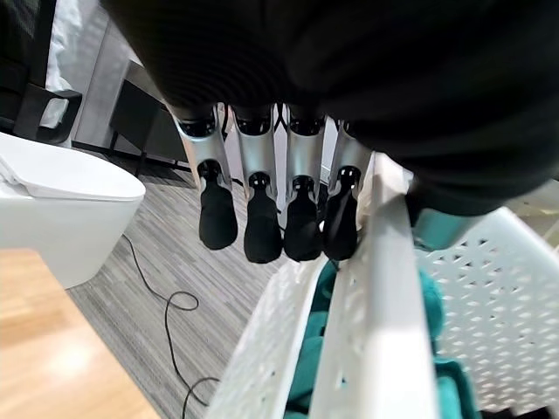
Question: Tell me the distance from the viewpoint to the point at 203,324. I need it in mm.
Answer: 1017 millimetres

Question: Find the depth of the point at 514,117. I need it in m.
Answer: 0.050 metres

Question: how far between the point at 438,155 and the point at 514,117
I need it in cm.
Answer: 1.5 centimetres

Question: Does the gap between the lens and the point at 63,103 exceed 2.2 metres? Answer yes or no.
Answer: no

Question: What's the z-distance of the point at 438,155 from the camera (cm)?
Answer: 6.3 centimetres

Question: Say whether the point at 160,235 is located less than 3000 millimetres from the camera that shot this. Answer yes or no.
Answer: yes

